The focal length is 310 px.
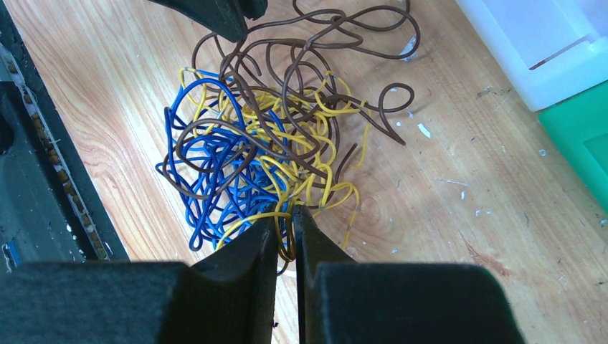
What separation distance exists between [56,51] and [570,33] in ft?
1.01

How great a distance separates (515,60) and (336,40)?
0.287ft

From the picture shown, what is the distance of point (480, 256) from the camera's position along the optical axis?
15.5 centimetres

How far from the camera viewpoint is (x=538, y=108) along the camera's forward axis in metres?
0.12

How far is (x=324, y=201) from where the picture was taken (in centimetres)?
16.9

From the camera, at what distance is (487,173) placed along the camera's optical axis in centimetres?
15.2

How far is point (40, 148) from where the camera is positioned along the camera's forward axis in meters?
0.25

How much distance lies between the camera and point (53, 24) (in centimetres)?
23.0

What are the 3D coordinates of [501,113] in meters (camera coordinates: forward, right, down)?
(0.150, 0.098, -0.028)

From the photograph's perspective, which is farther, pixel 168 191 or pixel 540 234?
pixel 168 191

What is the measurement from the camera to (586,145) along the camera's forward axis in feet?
0.36

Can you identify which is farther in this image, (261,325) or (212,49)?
(212,49)

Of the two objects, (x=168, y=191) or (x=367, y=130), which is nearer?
(x=367, y=130)

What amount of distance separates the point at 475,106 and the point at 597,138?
5.2cm

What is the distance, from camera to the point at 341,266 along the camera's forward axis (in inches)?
1.31

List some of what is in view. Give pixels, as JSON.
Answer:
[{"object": "cables", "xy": [265, 143]}]

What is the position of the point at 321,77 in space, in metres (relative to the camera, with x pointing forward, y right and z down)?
(0.172, 0.011, -0.052)

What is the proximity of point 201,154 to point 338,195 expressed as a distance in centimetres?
8.4
